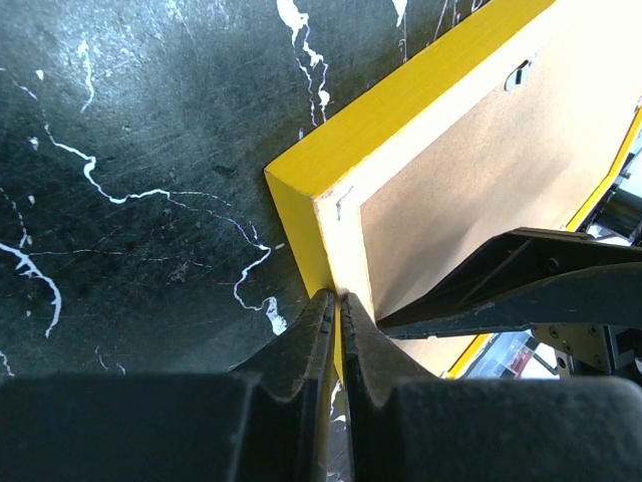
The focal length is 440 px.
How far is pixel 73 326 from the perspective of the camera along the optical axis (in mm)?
100

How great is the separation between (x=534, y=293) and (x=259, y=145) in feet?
0.37

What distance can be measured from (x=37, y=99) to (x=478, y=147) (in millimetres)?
160

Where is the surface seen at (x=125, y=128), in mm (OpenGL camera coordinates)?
(-38, 22, -86)

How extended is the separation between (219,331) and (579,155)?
0.961 ft

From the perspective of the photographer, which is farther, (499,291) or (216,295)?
(499,291)

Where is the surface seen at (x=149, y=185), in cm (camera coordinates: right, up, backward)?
(-3.7, 1.2, -9.6)

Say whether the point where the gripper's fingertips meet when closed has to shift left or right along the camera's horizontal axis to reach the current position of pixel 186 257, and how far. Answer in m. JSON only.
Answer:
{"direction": "left", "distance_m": 0.040}

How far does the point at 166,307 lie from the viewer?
118 millimetres

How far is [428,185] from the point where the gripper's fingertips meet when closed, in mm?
59

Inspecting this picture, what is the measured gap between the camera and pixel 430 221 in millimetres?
188

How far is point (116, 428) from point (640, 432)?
1.49 inches

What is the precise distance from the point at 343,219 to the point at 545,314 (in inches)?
3.61

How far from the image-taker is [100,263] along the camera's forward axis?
97 mm

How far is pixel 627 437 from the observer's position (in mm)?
29

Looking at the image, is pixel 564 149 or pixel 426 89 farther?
pixel 564 149

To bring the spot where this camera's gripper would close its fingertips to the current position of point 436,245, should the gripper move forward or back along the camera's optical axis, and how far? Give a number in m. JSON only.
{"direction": "forward", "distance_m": 0.058}

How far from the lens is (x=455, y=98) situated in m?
0.13

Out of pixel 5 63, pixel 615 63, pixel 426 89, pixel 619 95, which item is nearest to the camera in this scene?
pixel 5 63

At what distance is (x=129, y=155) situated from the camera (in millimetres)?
90

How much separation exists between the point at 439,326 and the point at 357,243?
7.3 centimetres

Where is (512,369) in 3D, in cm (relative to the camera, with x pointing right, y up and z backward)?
(45.9, -30.7, -101.1)

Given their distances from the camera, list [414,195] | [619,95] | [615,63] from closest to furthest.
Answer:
1. [414,195]
2. [615,63]
3. [619,95]

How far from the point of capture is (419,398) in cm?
3.2

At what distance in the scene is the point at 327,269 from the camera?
0.13 meters

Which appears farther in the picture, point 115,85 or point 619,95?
point 619,95

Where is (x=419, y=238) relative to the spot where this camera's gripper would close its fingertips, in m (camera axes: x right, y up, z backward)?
(0.038, 0.020, -0.040)
